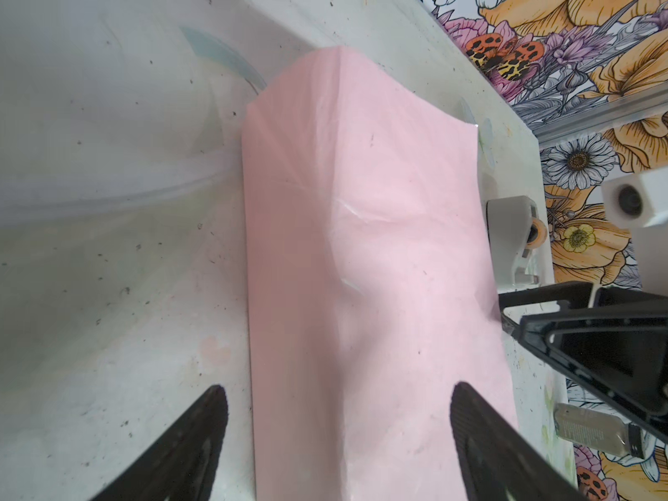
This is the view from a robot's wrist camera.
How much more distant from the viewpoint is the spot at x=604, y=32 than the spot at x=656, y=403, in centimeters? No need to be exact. Estimated 27 centimetres.
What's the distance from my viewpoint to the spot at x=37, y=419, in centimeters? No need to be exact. Roughly 11 centimetres.
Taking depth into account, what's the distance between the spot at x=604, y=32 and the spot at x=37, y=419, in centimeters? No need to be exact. Best guess: 71 centimetres.
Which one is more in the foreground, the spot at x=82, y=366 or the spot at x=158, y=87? The closer one is the spot at x=82, y=366.
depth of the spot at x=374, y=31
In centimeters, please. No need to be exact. The spot at x=374, y=31 sits about 27 centimetres away.
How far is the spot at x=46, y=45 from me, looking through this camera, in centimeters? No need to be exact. It's roughly 12 centimetres from the lens.
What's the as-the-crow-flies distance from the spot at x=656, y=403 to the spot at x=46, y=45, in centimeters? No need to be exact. Estimated: 32 centimetres.
